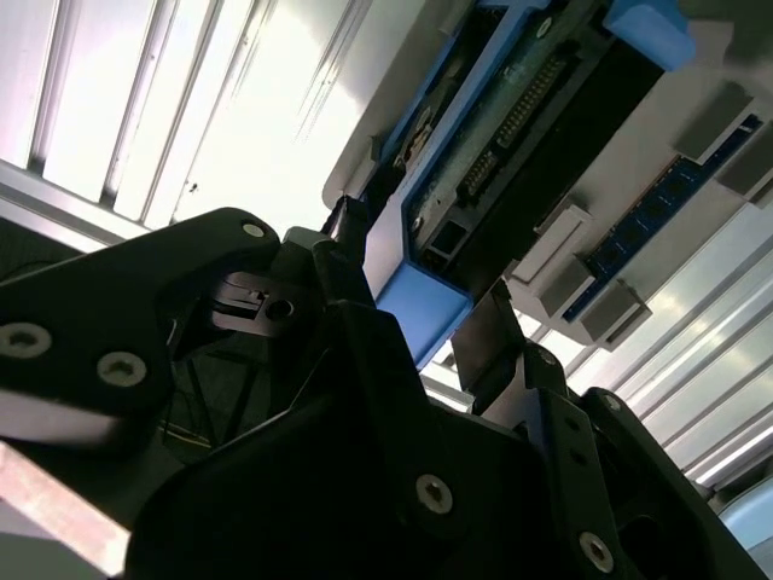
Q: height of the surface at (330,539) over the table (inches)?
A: 9.0 inches.
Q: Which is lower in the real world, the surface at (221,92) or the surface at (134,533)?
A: The surface at (221,92).
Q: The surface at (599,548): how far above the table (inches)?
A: 8.9 inches.
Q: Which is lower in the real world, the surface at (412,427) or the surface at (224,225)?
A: The surface at (224,225).
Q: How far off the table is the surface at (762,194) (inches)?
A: 1.2 inches.
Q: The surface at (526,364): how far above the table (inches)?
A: 6.9 inches.
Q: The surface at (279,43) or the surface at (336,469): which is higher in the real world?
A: The surface at (336,469).
